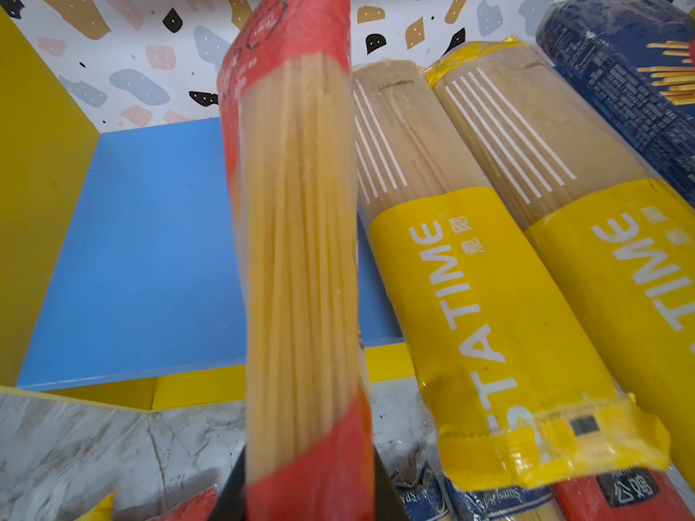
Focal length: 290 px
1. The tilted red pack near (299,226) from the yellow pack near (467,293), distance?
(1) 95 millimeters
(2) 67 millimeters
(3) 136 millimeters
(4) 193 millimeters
(1)
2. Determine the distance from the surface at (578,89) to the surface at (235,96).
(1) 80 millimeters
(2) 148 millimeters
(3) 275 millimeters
(3)
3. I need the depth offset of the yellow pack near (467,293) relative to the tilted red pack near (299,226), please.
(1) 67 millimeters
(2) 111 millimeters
(1)
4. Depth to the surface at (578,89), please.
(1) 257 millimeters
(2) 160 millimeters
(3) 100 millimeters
(1)
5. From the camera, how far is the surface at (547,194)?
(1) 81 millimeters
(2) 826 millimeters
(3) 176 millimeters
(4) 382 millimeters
(3)
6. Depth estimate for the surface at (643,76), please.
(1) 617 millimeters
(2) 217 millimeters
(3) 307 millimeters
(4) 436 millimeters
(2)
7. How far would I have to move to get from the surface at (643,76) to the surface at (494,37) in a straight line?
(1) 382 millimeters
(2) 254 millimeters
(2)
